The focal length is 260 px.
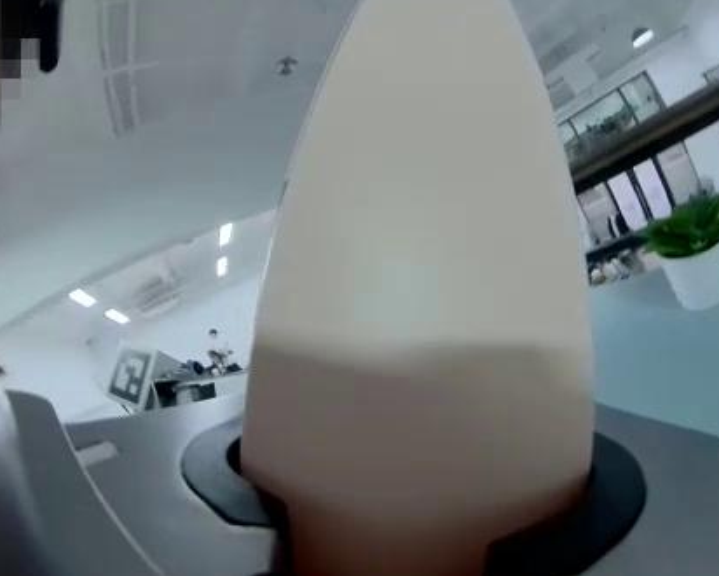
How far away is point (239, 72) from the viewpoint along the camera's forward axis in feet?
6.495

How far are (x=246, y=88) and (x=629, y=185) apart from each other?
23.843 ft

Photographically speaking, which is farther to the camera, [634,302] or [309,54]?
[309,54]

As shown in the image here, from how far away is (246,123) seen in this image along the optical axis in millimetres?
2342

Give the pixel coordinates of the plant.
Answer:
[691, 238]

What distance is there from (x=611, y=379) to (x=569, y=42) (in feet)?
18.793

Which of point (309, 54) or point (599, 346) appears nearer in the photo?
point (599, 346)

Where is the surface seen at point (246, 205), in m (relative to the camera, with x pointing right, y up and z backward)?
(-1.141, 0.795, -2.500)

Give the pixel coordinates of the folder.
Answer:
(430, 257)

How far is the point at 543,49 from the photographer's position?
2.632 metres

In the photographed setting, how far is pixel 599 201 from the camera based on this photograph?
4272 millimetres

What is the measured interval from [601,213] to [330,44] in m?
6.437

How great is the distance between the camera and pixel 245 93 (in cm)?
225.5

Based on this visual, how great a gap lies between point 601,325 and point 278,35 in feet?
9.778

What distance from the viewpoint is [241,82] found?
6.918 ft

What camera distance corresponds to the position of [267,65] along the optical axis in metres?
2.032

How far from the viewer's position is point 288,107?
2.515 m

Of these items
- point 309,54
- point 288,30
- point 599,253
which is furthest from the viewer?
point 309,54

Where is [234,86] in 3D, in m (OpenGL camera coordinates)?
(-1.337, 1.933, -2.114)
